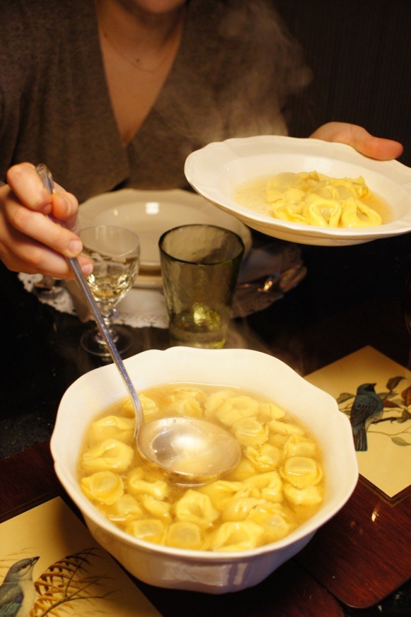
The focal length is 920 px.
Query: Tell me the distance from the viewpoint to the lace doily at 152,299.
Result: Roughly 39.3 inches.
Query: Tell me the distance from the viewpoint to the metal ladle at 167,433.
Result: Roughly 28.9 inches.
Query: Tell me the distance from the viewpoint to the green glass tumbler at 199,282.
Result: Roughly 35.6 inches.
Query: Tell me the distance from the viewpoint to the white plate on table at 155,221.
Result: Roughly 44.2 inches.
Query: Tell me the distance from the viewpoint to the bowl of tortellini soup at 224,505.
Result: Roughly 27.0 inches.
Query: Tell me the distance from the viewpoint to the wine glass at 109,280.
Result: Roughly 35.9 inches.
